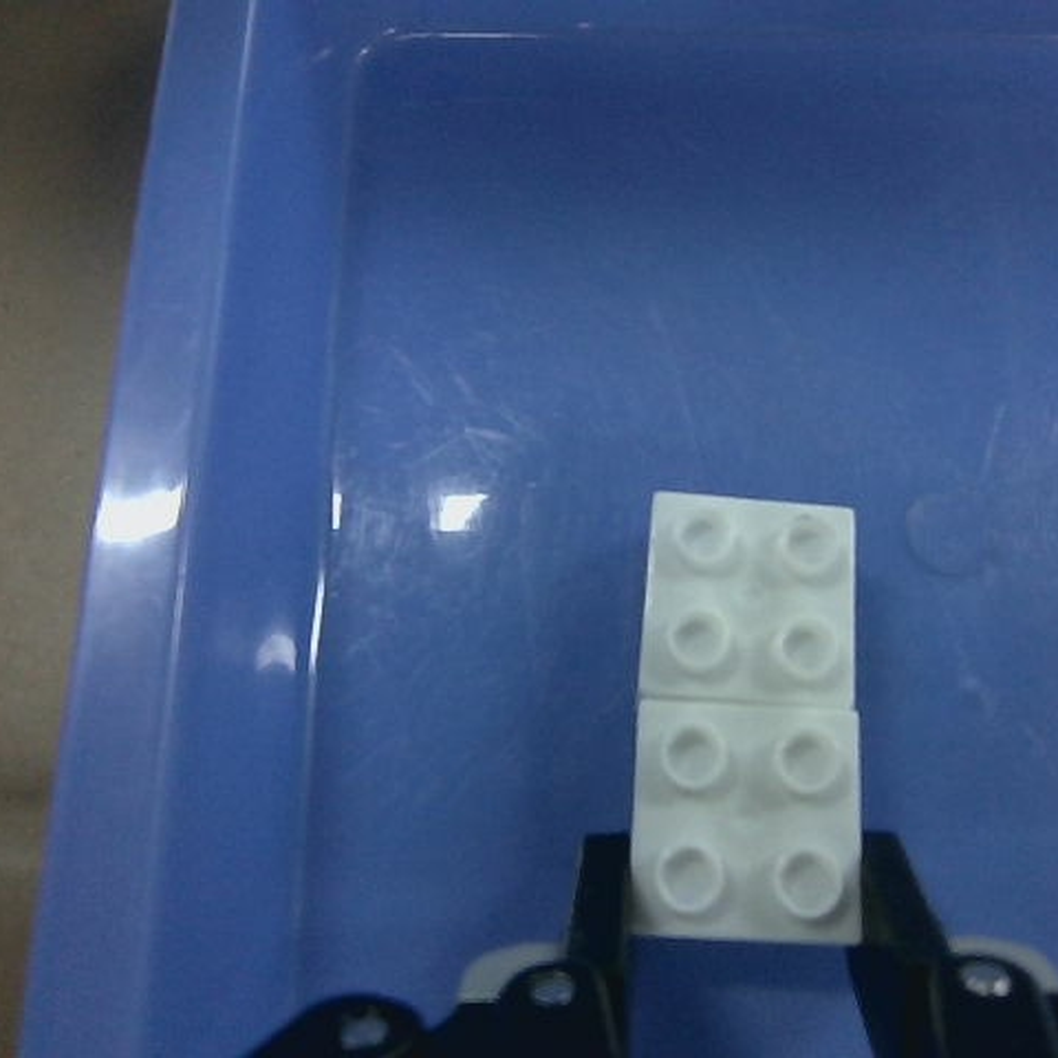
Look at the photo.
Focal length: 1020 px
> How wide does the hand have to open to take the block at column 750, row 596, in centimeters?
3.1 centimeters.
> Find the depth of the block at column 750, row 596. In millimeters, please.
152 millimeters.
